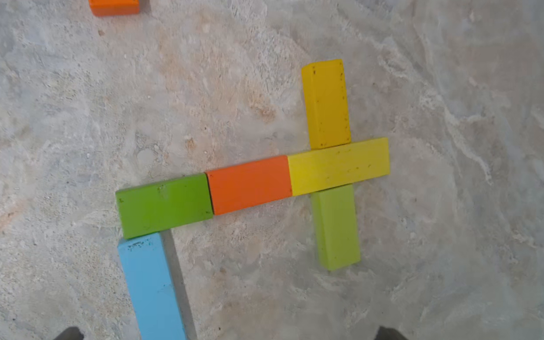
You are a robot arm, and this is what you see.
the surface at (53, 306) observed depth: 179 millimeters
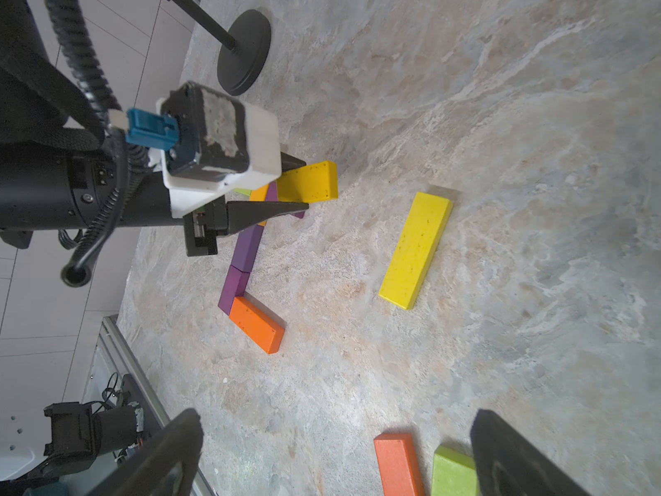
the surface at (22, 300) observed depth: 590 millimeters
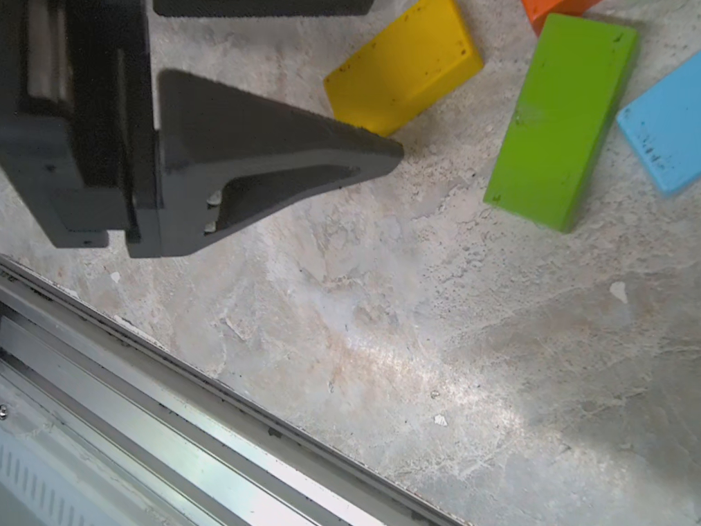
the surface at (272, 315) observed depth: 234 millimeters
